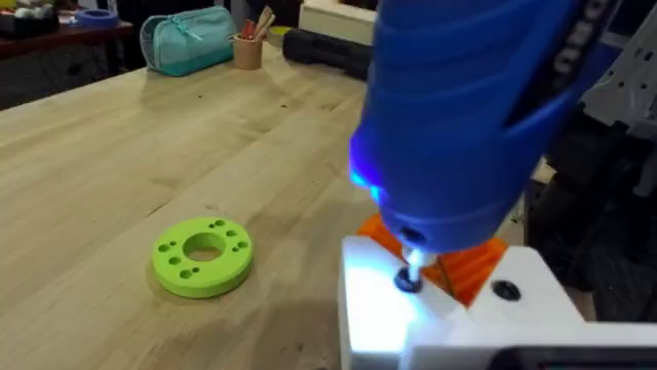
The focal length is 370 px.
farther item, the spot at (337, 342) vs the spot at (280, 76) = spot at (280, 76)
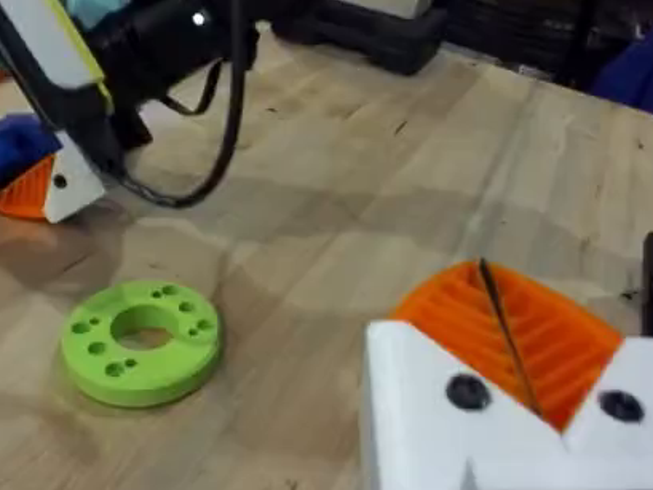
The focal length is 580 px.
farther item, the spot at (500, 254) vs the spot at (130, 406) = spot at (500, 254)
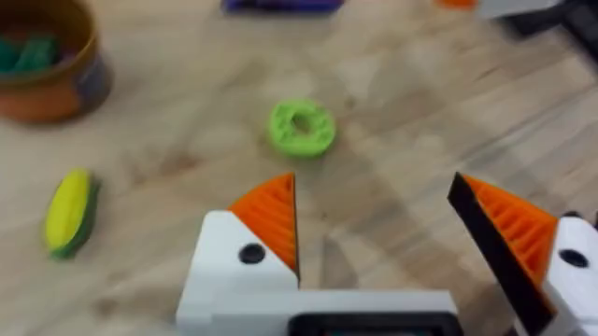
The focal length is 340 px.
farther item, the spot at (132, 301) vs the spot at (495, 82) = spot at (495, 82)
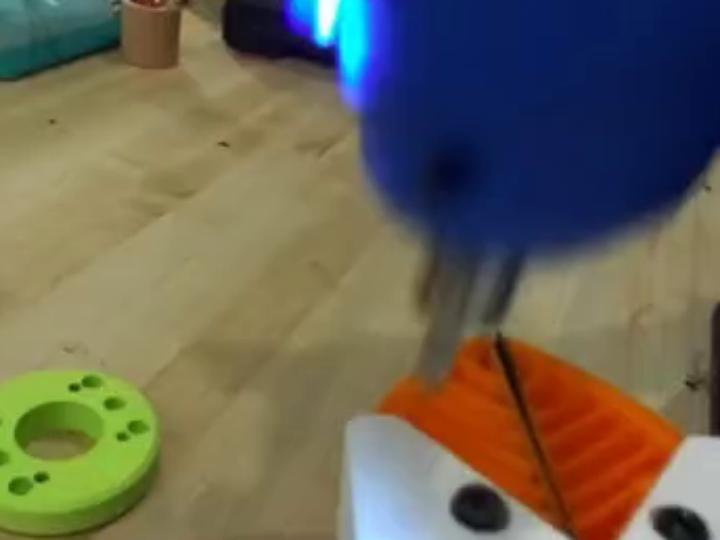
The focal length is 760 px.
farther item, the spot at (15, 72) vs the spot at (524, 325) = spot at (15, 72)
